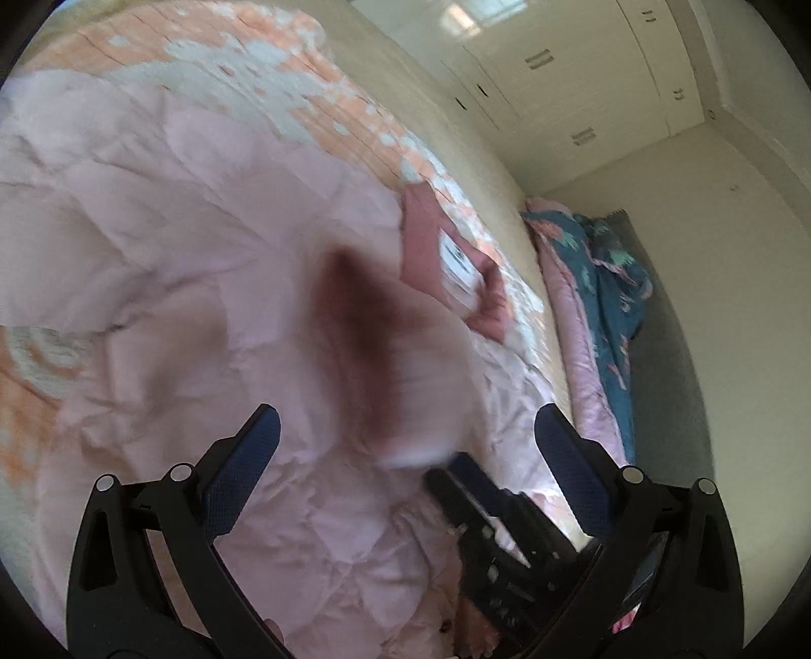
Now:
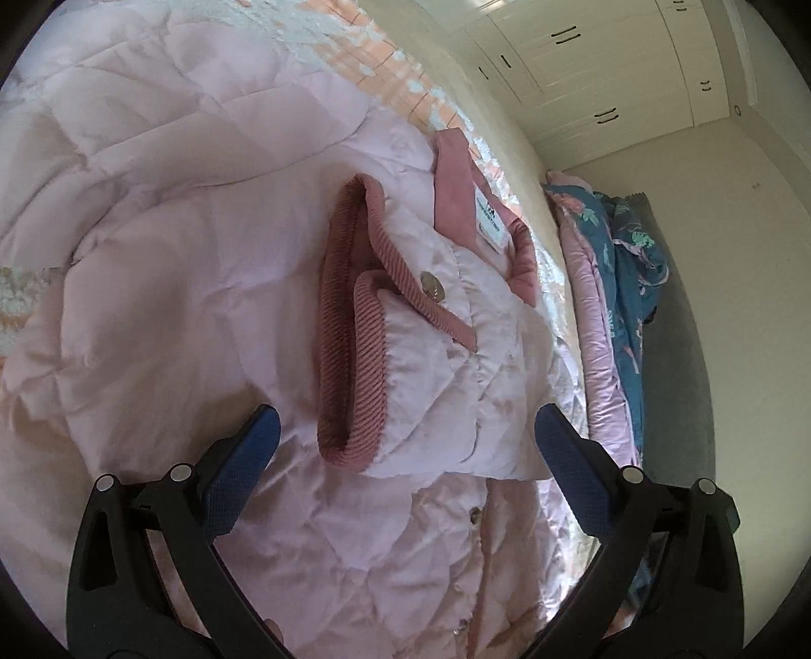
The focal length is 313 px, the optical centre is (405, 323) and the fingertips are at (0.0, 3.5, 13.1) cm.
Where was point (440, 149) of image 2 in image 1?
[407, 206]
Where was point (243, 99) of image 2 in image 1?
[235, 187]
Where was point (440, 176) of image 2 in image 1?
[407, 231]
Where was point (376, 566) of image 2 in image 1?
[360, 562]
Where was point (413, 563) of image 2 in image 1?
[392, 561]
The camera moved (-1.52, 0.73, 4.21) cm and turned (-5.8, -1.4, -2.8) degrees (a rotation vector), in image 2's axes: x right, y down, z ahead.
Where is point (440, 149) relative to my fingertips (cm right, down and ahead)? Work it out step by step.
Same point in image 1: (407, 206)
Lens distortion: too large to triangulate
Depth by eye ≈ 25.6 cm
Right of the camera ≈ 3.2 cm
Down from the camera ≈ -16.0 cm
Offset = (right, down, depth) − fingertips = (3.2, -16.0, 25.6) − (0.0, 3.5, 13.1) = (3.2, -19.5, 12.5) cm
If I closed now, would that point be between the fingertips? no
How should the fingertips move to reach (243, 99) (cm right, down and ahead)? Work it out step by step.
Same point in image 1: (235, 187)
Lens distortion: too large to triangulate
Depth by eye ≈ 11.1 cm
Right of the camera ≈ -8.1 cm
Down from the camera ≈ -11.2 cm
Offset = (right, down, depth) − fingertips = (-8.1, -11.2, 11.1) − (0.0, 3.5, 13.1) = (-8.1, -14.7, -2.0) cm
If I closed now, would that point be between the fingertips? no
